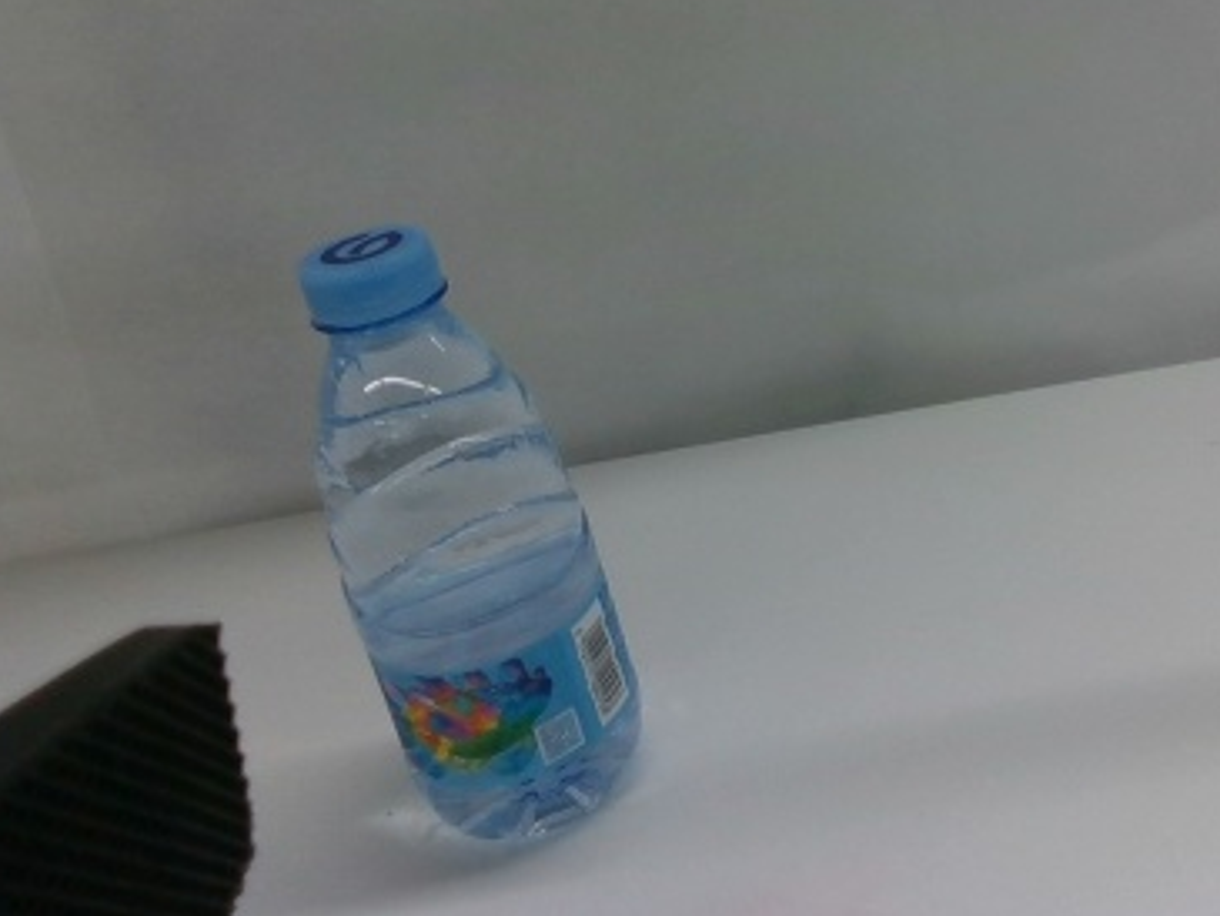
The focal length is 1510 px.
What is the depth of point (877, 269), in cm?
59.3
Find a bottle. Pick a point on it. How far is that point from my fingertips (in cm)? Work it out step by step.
Where the fingertips would meet: pixel (885, 736), depth: about 11.9 cm
Bottle: pixel (459, 523), depth: about 36.9 cm
Forward = object depth - fingertip depth = 36.9 - 11.9 = 25.0 cm
Right of the fingertips: about -8.9 cm
Down from the fingertips: about 1.5 cm
Distance = sqrt(forward^2 + right^2 + down^2) = sqrt(25.0^2 + (-8.9)^2 + 1.5^2) = 26.6 cm
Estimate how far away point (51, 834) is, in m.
0.094
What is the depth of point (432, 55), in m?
0.541
